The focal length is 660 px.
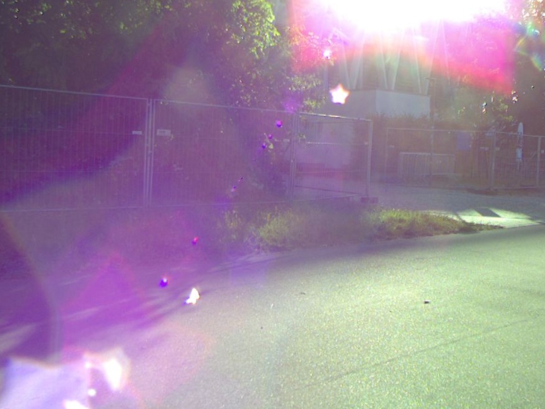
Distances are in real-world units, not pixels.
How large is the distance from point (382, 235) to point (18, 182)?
596 cm

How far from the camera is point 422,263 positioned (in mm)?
7926

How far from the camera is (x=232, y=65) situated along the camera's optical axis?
1307 centimetres

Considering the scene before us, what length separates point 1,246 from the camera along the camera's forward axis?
7.09 metres

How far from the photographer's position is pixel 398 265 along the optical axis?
7682mm

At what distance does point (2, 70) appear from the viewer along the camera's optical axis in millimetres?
11846

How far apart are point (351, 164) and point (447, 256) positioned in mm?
19061

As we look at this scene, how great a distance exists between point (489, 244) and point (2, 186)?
7513 millimetres

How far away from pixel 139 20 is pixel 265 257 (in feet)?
16.8

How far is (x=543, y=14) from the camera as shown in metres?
50.9

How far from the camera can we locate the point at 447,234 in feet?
34.7

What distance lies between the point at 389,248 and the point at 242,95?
18.1 feet

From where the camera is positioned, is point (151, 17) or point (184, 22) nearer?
point (151, 17)

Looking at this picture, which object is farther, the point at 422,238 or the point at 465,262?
the point at 422,238

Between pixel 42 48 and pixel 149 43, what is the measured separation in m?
1.99

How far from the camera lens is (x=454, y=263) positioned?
7952 millimetres

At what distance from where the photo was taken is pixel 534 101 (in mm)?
51881

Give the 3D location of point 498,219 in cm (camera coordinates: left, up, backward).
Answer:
(-448, -26, -1333)

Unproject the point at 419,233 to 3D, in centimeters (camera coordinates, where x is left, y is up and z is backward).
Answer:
(-234, -44, -1069)

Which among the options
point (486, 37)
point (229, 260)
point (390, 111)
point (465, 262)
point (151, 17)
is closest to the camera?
point (229, 260)

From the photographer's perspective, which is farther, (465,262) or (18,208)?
(18,208)

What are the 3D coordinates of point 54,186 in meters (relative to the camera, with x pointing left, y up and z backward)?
(3.60, 0.28, -10.71)

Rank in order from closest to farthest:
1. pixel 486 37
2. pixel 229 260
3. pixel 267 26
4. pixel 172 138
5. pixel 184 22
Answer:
pixel 229 260
pixel 184 22
pixel 172 138
pixel 267 26
pixel 486 37
